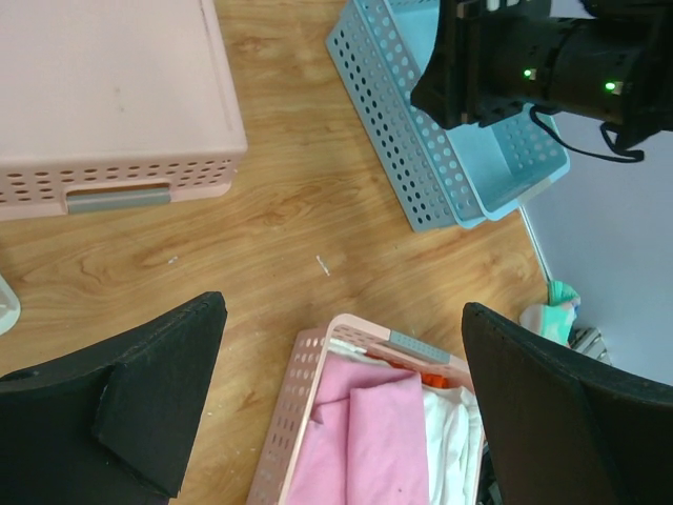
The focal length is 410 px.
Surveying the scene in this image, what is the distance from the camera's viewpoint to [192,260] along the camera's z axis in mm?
382

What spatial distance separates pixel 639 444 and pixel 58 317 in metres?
0.375

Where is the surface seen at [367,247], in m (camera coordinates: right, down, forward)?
(0.029, -0.010, 0.490)

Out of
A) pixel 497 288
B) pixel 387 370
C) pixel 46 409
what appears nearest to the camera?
pixel 46 409

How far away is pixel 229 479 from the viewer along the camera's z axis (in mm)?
365

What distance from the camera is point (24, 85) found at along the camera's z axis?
0.264m

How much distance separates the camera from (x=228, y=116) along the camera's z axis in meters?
0.336

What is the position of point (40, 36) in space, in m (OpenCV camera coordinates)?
(-0.203, -0.148, 0.273)

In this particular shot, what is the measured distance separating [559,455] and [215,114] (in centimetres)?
32.8

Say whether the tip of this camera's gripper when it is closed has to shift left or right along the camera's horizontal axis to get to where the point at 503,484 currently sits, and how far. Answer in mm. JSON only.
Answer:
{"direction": "right", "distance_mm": 44}

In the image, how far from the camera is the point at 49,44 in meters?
0.275

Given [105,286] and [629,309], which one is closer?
[105,286]

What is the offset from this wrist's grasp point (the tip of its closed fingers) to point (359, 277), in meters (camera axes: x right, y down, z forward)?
(0.019, 0.006, 0.327)

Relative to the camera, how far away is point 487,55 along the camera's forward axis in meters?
0.294

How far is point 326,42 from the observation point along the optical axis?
50.5 centimetres

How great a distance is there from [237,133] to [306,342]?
0.198m

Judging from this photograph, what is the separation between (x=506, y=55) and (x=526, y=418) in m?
0.269

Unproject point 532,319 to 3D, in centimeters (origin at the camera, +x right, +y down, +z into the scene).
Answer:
(27.3, 9.1, 58.8)

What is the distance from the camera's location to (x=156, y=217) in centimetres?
37.2

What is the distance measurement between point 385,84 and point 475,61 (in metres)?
0.177

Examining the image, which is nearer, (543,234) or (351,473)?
(351,473)

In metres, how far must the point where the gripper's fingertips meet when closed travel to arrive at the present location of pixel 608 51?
0.218

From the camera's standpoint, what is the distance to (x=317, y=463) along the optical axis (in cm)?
35.0

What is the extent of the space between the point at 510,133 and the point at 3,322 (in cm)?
61.3

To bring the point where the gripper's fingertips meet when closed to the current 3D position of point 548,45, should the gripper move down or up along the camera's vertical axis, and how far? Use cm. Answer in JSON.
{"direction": "up", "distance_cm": 15.3}

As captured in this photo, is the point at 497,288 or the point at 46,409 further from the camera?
the point at 497,288

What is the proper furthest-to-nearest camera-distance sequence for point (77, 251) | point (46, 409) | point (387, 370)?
1. point (387, 370)
2. point (77, 251)
3. point (46, 409)
